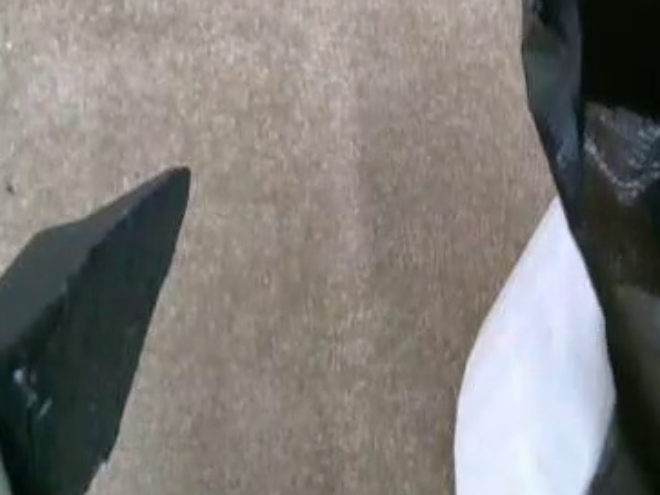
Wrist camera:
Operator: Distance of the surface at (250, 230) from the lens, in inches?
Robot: 14.3
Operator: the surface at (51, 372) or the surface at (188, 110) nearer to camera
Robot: surface at (51, 372)
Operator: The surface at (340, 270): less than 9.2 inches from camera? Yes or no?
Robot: no
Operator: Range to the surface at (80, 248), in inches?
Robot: 3.8
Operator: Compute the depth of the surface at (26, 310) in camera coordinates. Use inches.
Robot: 3.4
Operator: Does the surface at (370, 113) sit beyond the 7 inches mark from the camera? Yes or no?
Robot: yes
